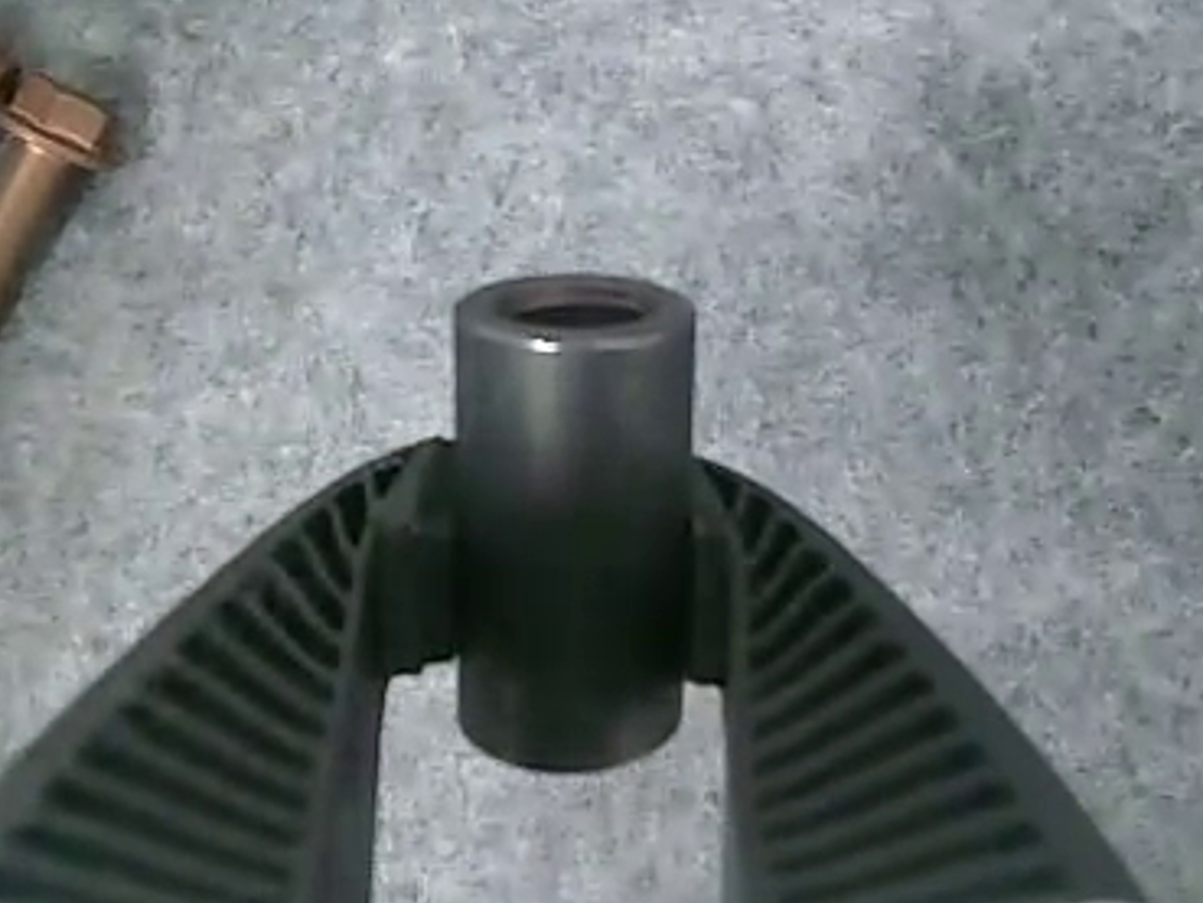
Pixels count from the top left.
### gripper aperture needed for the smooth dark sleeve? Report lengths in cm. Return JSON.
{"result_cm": 2}

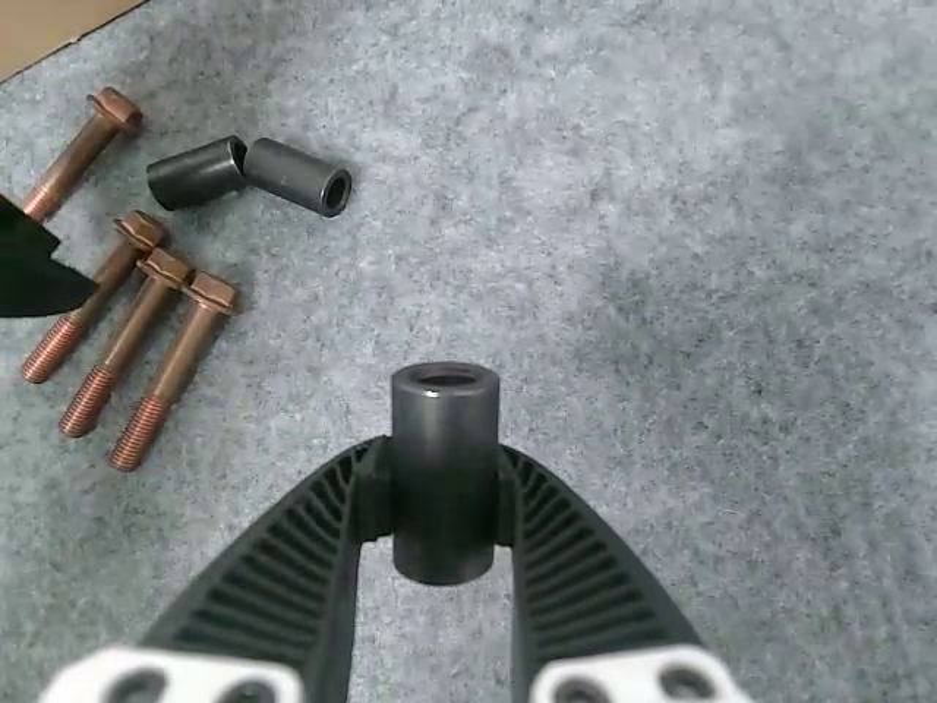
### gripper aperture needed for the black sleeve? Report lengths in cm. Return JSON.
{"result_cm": 2}

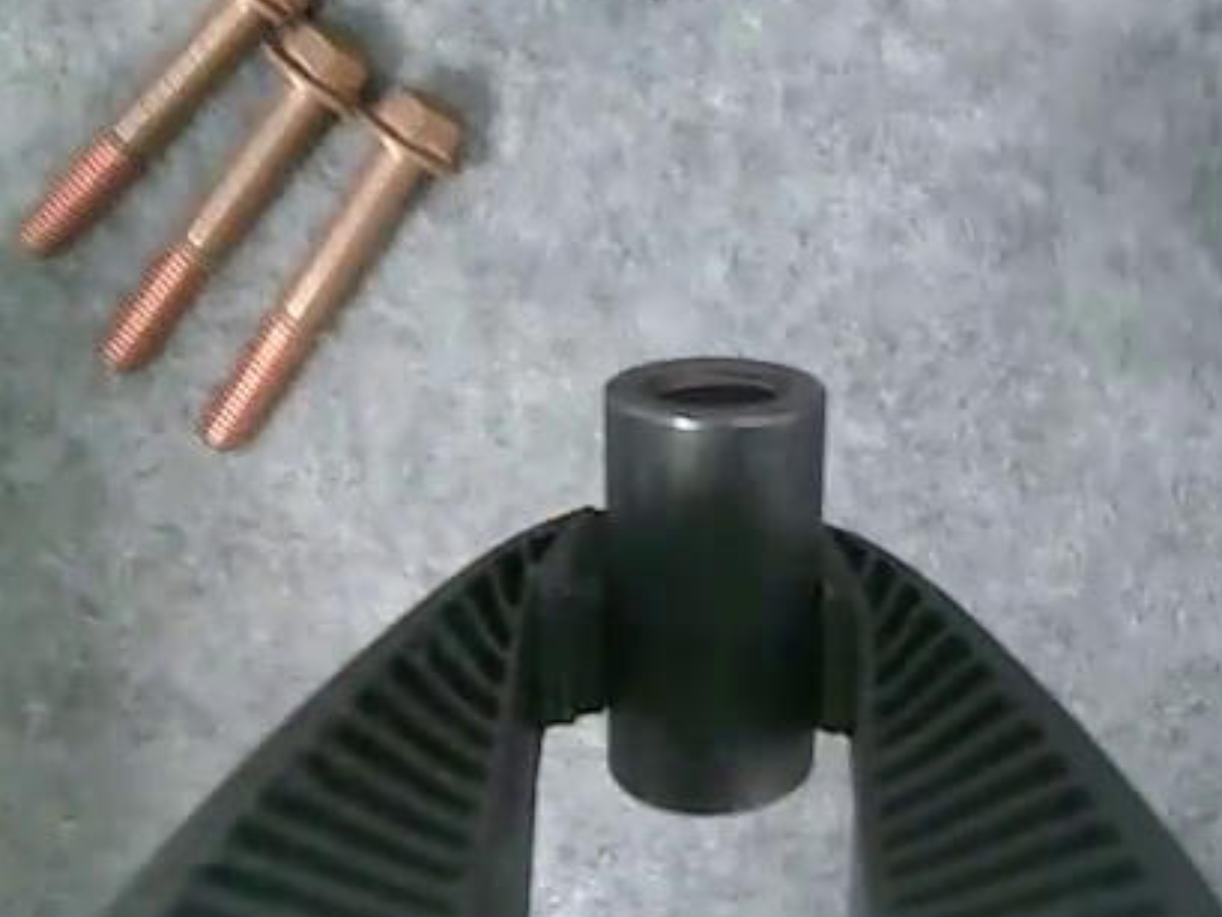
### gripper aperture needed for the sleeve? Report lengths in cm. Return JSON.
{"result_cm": 2}

